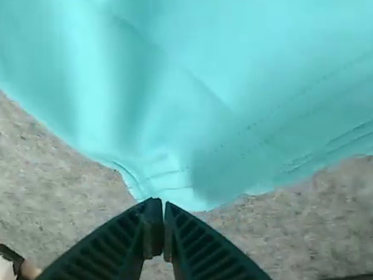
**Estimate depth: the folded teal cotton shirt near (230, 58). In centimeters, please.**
13.7

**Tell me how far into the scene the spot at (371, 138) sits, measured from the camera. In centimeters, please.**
14.1

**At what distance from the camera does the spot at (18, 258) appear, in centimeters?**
24.4

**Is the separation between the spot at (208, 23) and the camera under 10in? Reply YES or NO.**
YES

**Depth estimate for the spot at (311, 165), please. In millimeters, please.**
152

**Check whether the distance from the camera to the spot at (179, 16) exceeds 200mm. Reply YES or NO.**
NO

